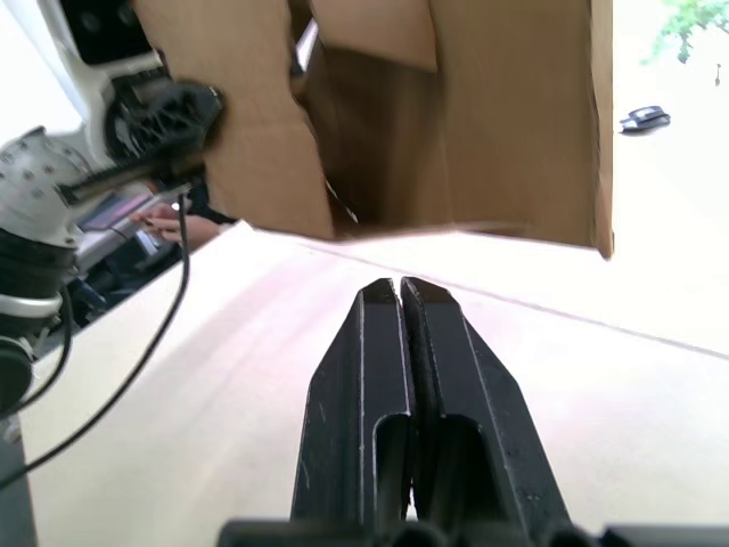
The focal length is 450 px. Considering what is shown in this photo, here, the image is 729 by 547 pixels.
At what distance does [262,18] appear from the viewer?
0.140m

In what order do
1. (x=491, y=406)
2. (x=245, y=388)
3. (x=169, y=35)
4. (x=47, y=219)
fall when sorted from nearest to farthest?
(x=491, y=406) < (x=169, y=35) < (x=47, y=219) < (x=245, y=388)

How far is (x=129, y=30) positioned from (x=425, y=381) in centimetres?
22.3

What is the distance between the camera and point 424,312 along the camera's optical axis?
0.076 metres

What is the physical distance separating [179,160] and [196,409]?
0.284m

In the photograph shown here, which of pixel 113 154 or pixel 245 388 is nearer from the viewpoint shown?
pixel 113 154

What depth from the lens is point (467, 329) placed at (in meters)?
0.074

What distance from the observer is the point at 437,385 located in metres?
0.064

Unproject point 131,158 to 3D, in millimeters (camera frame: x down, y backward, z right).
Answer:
(-52, -207, -109)

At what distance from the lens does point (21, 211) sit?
25.8 centimetres

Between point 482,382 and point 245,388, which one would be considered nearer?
point 482,382

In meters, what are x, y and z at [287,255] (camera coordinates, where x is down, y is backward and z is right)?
(-0.018, -0.587, -0.100)

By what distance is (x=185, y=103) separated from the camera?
176 millimetres

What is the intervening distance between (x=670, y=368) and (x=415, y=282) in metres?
0.246

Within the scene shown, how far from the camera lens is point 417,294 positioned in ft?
0.267

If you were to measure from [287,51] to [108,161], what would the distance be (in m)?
0.135

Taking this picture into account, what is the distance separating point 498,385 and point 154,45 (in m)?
0.190

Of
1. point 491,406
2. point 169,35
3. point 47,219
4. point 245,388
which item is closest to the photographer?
point 491,406

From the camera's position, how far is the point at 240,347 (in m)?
0.465

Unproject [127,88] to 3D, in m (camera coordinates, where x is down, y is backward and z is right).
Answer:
(-0.085, -0.207, -0.111)

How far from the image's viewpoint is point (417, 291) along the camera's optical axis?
0.082 meters

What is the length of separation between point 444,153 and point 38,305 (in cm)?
27.8

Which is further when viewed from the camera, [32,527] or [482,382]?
[32,527]
